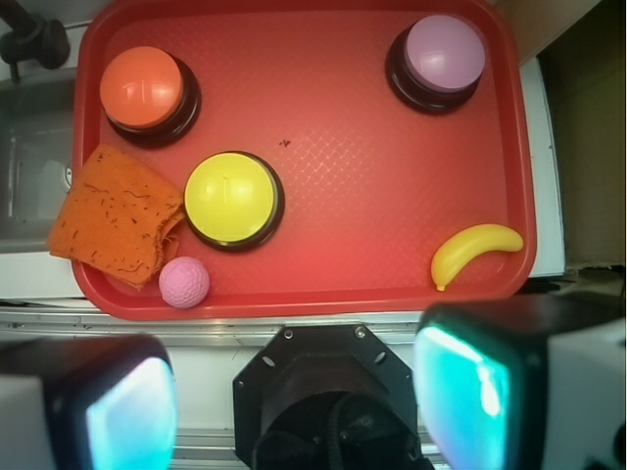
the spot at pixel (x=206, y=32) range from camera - 0.29m
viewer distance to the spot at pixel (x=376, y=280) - 0.28m
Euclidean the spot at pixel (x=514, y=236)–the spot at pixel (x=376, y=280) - 0.12m
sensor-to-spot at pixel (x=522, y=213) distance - 0.27m
